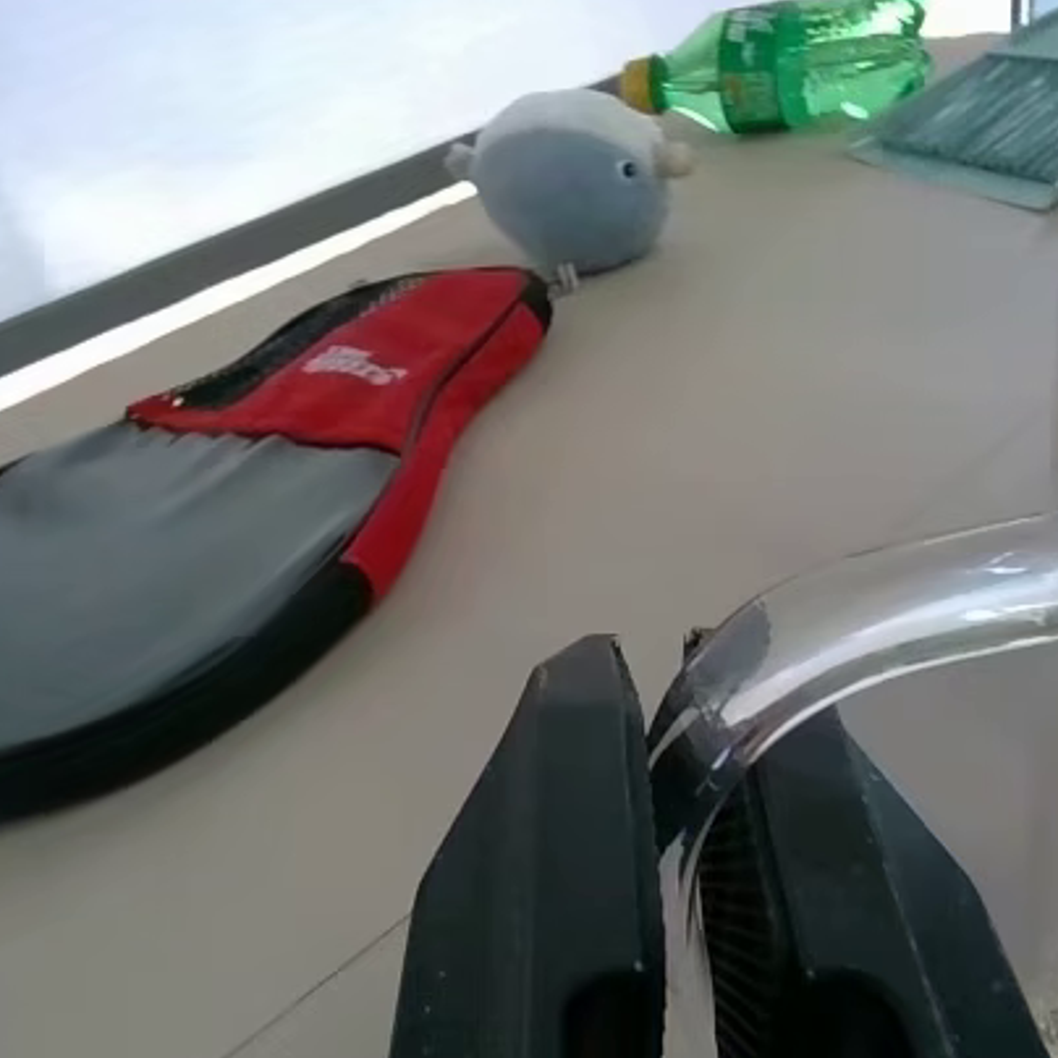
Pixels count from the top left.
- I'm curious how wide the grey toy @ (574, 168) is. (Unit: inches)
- 3.0 inches.
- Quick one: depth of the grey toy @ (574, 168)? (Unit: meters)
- 0.404 meters.
